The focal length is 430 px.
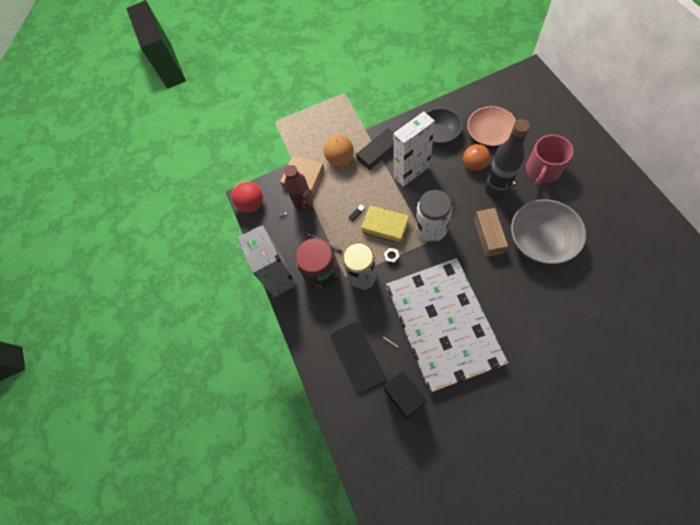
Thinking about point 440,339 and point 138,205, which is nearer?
point 440,339

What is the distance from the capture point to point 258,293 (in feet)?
5.756

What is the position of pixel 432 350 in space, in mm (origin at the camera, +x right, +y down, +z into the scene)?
(172, 184, 903)

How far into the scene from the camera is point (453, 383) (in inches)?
34.40

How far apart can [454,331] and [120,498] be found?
1.368m

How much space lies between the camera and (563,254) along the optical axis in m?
0.961

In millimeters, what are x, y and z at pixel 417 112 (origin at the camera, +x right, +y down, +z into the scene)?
(182, -408, 1173)

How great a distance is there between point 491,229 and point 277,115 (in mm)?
1454

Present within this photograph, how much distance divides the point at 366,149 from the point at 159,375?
1203 millimetres

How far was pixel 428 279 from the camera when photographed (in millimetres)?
962

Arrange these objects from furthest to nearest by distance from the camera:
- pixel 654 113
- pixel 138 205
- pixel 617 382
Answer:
pixel 138 205, pixel 654 113, pixel 617 382

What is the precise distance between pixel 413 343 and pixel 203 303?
3.678 ft

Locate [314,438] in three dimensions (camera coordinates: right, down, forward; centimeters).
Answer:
(-12.5, 61.9, 152.5)

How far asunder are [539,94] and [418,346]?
0.762m

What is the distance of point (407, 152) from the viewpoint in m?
0.970

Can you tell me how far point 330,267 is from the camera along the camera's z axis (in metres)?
0.932

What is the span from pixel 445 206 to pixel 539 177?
10.04 inches

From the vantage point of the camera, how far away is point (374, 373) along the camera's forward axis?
0.914 metres

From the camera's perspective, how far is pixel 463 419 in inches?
34.28

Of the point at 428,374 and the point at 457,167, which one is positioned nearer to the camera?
the point at 428,374

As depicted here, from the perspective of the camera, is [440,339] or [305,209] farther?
[305,209]

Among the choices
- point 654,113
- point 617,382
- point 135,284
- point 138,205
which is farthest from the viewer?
point 138,205

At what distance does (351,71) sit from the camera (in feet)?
7.069
